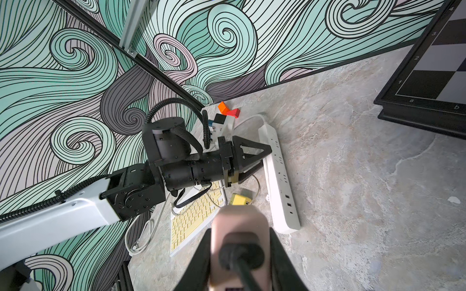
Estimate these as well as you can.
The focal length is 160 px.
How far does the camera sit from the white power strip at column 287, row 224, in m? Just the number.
0.268
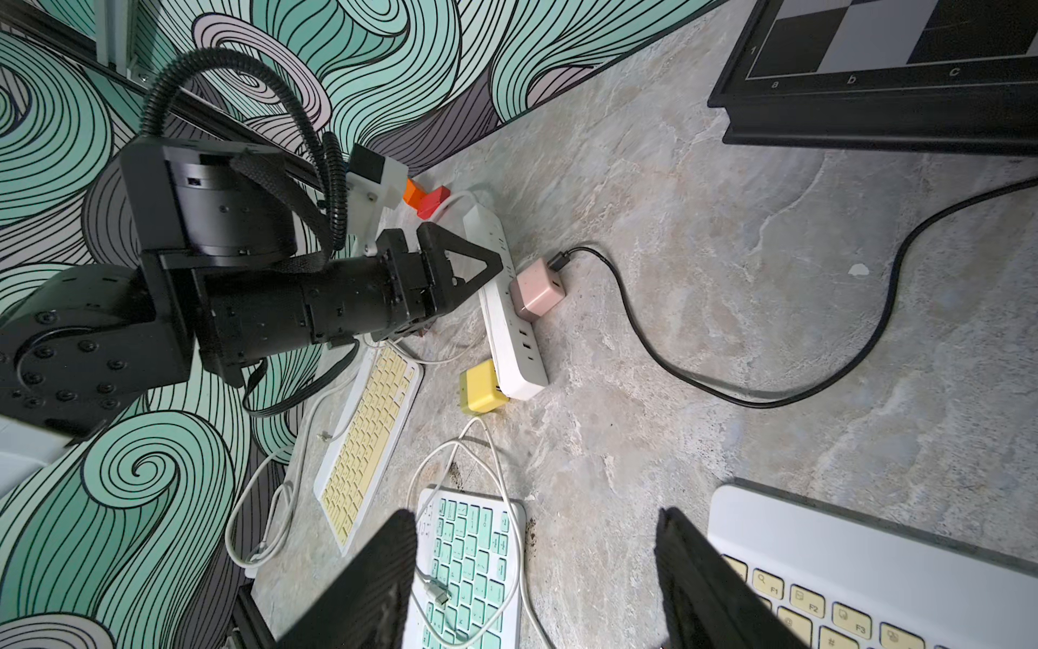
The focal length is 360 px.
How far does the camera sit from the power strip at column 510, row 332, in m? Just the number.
0.328
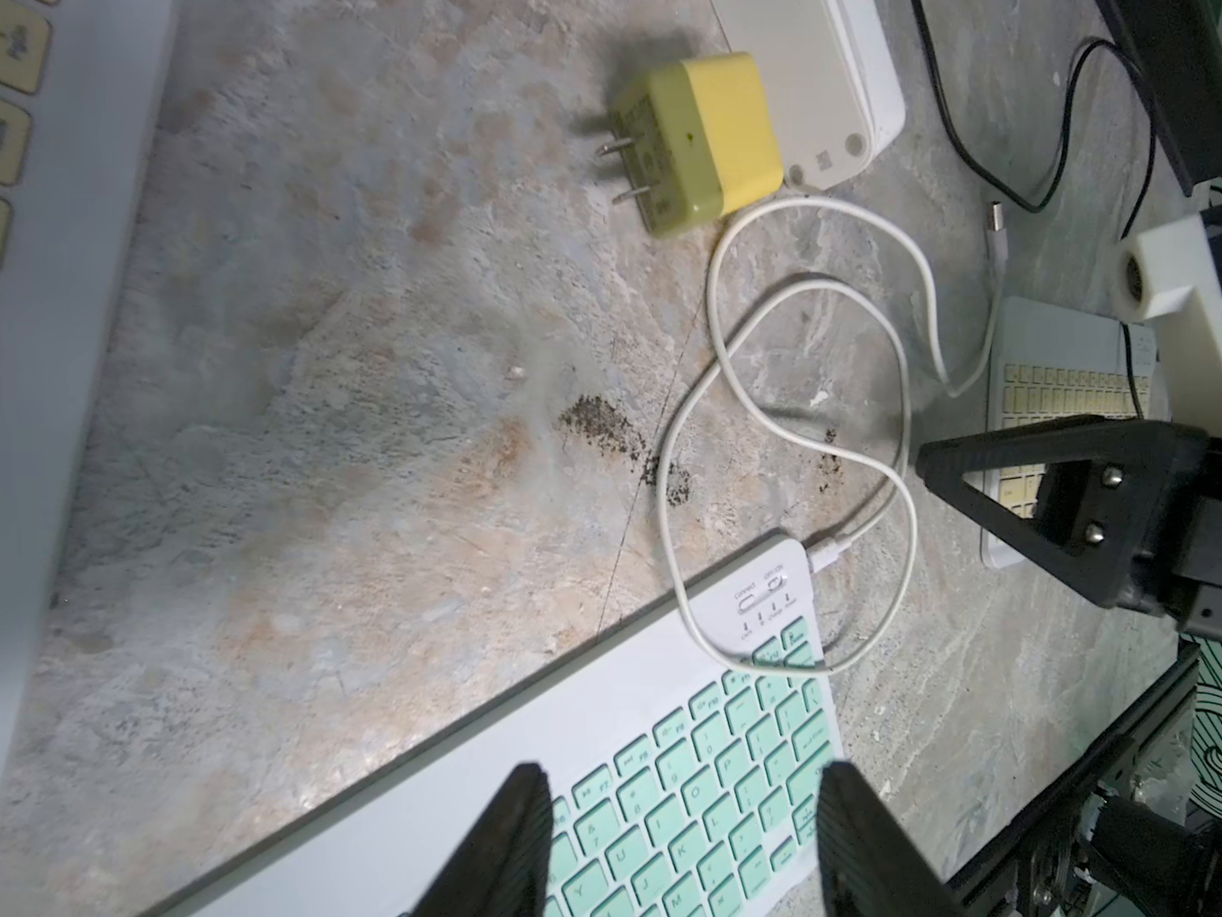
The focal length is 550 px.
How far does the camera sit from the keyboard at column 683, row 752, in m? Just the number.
0.209
